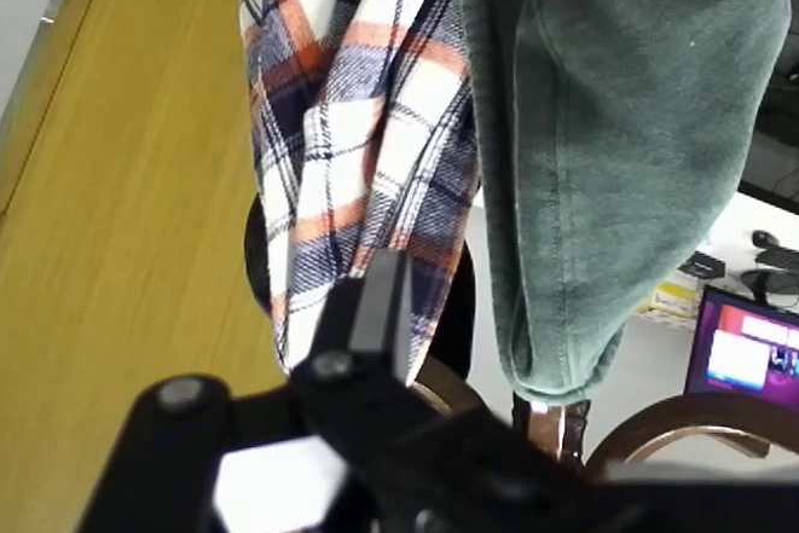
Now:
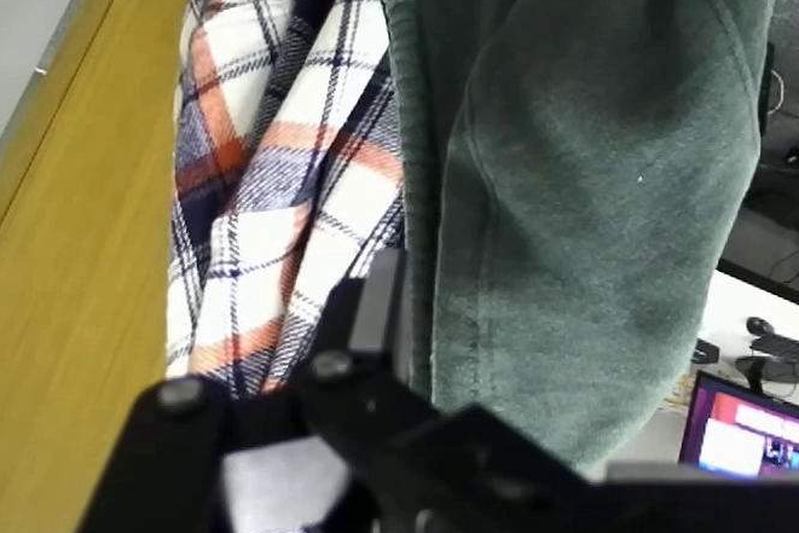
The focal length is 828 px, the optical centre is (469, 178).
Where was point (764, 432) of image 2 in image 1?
[769, 340]
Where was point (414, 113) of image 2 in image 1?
[476, 9]
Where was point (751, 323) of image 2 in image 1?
[756, 236]
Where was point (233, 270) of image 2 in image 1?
[327, 152]
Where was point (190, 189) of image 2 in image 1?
[278, 87]
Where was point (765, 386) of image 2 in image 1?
[770, 297]
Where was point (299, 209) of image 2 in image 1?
[376, 101]
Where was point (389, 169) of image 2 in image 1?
[453, 63]
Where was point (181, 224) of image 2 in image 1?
[272, 119]
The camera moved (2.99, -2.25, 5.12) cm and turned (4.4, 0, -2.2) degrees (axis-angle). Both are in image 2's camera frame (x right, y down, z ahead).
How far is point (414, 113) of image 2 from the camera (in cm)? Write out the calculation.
Same point in image 1: (476, 9)
Lens distortion: small
Corrected for the turn = (476, 9) rotated by (-4.4, 0, 2.2) degrees = (481, 75)
Disparity in x = 481 - 414 = 67 px
Pixels from centre = 481 - 469 = 12 px
Depth = (focal length * move right - pixels from centre * move ahead) / disparity = (828 * 2.99 - 12 * 5.12) / 67 = (2475.72 - 61.44) / 67 = 2414.28 / 67 = 36.0 cm
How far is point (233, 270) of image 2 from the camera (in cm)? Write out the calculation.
Same point in image 1: (327, 152)
Lens distortion: small
Corrected for the turn = (327, 152) rotated by (-4.4, 0, 2.2) degrees = (327, 210)
Disparity in x = 327 - 233 = 94 px
Pixels from centre = 327 - 469 = -142 px
Depth = (focal length * move right - pixels from centre * move ahead) / disparity = (828 * 2.99 - (-142) * 5.12) / 94 = (2475.72 - (-727.04)) / 94 = 3202.76 / 94 = 34.1 cm
